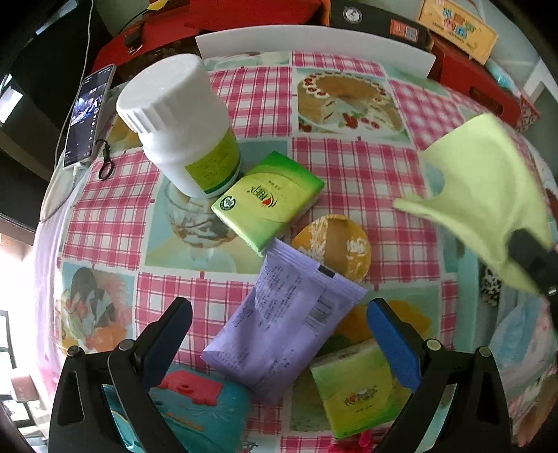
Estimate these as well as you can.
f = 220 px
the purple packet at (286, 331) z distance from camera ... 114 mm
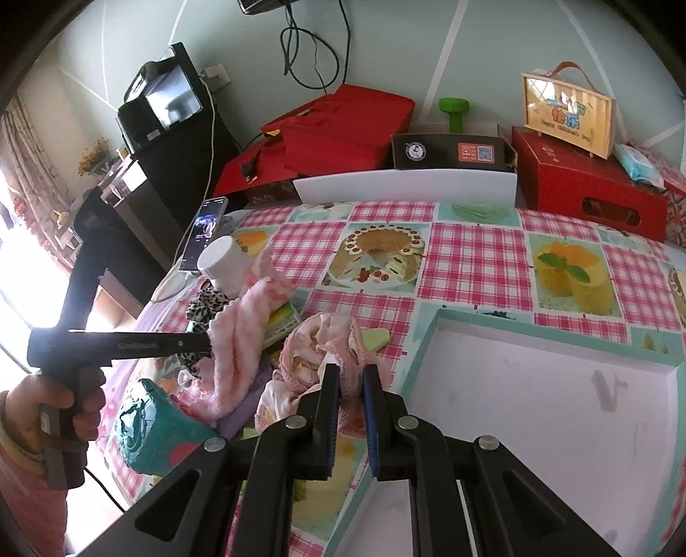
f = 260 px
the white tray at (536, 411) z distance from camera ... 156 mm
